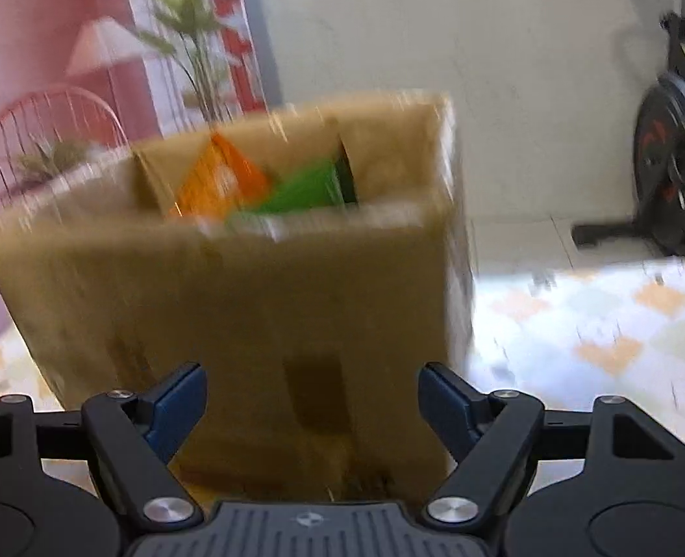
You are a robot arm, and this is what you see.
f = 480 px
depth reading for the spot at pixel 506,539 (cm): 5.2
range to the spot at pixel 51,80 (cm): 93.0
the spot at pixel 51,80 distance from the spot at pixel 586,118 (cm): 165.0
